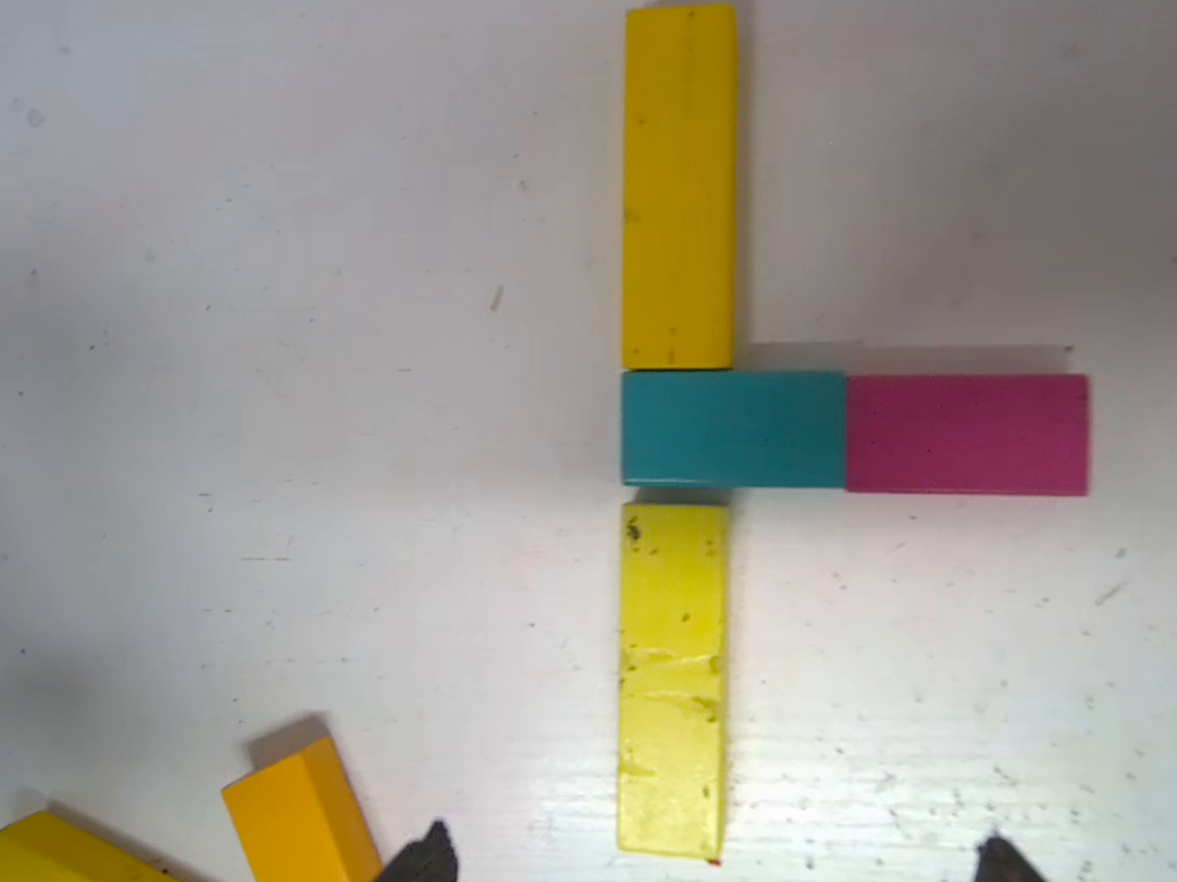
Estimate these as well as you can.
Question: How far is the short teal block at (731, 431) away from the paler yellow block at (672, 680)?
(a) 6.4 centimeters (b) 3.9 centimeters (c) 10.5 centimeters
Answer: a

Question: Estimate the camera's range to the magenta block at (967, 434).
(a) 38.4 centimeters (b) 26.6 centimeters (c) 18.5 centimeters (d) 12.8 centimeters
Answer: c

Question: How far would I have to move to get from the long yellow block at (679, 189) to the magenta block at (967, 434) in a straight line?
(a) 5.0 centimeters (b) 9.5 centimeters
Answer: b

